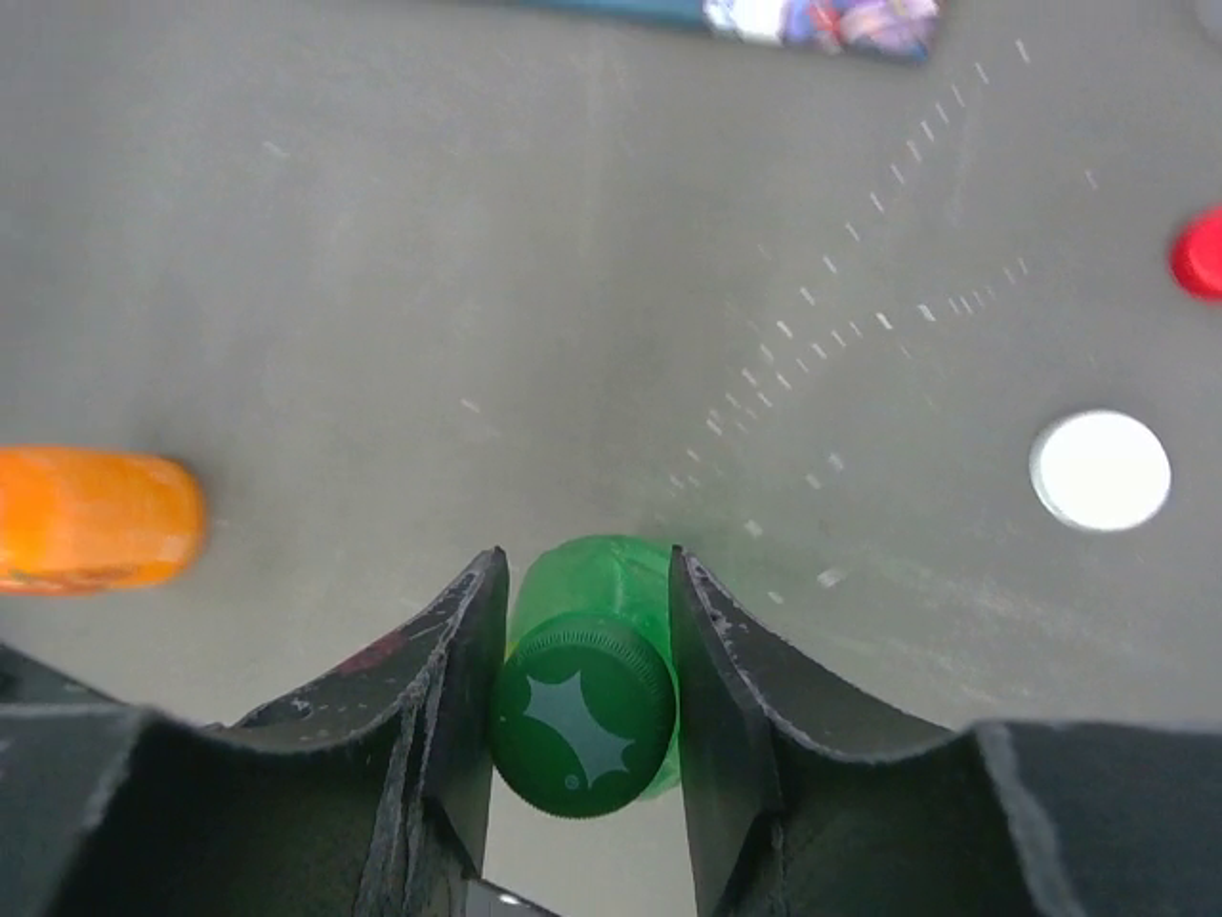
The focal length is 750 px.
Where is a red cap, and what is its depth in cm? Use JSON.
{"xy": [1198, 249], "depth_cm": 25.4}
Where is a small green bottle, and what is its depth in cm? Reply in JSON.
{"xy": [583, 726], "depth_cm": 11.5}
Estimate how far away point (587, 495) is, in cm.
31.4
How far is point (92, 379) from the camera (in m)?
0.386
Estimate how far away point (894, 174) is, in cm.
29.1
